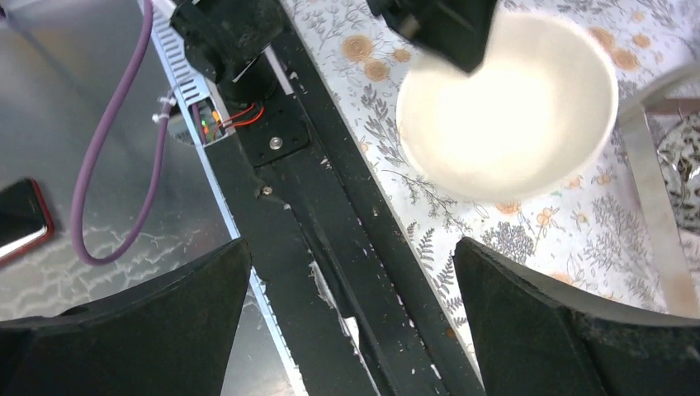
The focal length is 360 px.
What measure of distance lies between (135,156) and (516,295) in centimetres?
42.8

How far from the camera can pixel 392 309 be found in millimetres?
352

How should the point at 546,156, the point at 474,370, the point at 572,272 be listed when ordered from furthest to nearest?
the point at 572,272 > the point at 474,370 > the point at 546,156

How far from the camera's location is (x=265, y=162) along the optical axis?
0.392 m

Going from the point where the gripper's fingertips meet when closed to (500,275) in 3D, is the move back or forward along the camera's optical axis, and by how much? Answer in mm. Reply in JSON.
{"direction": "back", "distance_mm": 47}

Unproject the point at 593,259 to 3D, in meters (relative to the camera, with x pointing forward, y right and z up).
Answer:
(0.367, 0.250, -0.060)

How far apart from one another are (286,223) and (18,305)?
275 millimetres

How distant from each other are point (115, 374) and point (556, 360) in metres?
0.088

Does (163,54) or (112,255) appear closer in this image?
(112,255)

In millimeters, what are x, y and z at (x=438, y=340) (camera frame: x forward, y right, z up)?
(349, 84, -136)

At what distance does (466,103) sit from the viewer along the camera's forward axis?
25.1 cm

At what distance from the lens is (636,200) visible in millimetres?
385

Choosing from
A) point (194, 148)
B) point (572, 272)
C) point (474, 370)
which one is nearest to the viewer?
point (474, 370)

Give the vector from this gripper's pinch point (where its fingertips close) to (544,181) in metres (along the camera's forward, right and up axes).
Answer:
(0.055, 0.111, 0.030)

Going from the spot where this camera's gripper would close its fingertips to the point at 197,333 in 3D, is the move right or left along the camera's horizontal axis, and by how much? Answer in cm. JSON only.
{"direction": "left", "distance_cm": 4.3}

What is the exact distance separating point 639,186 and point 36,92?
67.0 cm

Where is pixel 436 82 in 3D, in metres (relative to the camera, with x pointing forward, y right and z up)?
(0.238, 0.055, 0.080)

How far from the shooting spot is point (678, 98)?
1.094 ft

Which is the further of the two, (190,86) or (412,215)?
(190,86)

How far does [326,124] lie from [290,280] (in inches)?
7.12

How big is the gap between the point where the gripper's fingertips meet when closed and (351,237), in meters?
0.225

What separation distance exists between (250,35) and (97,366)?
0.299m

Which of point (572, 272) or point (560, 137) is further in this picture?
point (572, 272)

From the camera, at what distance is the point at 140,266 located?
363 millimetres

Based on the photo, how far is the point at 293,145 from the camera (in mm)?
397

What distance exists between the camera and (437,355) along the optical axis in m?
0.344

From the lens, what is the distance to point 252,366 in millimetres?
336
